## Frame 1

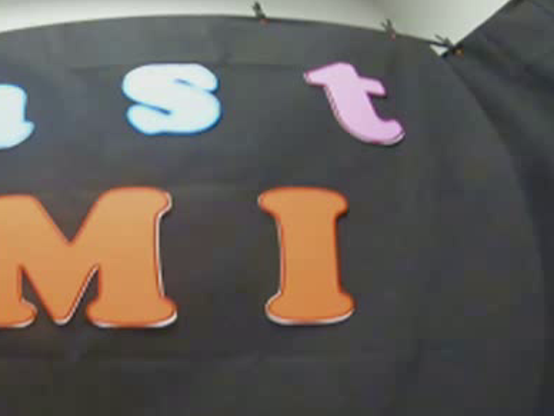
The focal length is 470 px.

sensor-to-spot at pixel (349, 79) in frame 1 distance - 1037 millimetres
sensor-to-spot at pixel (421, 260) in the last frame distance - 941 millimetres
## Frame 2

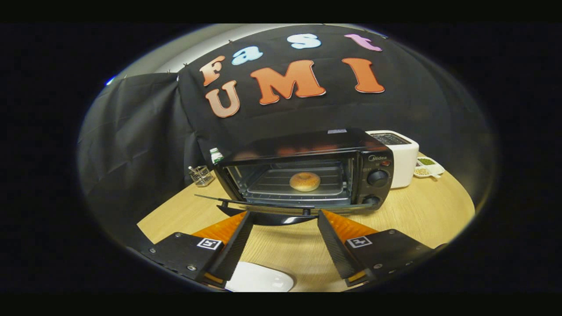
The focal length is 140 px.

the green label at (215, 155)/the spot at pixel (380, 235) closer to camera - the spot at pixel (380, 235)
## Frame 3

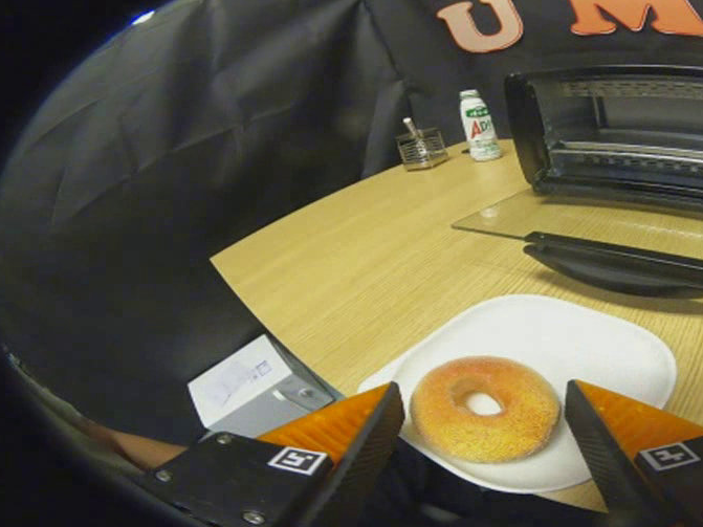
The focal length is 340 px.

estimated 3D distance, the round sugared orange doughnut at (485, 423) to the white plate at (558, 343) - 99 millimetres
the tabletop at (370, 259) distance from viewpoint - 443 millimetres
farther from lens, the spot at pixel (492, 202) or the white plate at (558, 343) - the spot at pixel (492, 202)
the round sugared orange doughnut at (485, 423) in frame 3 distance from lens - 127 millimetres
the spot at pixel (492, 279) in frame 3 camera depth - 291 millimetres
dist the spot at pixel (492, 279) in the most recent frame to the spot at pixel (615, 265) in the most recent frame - 125 millimetres
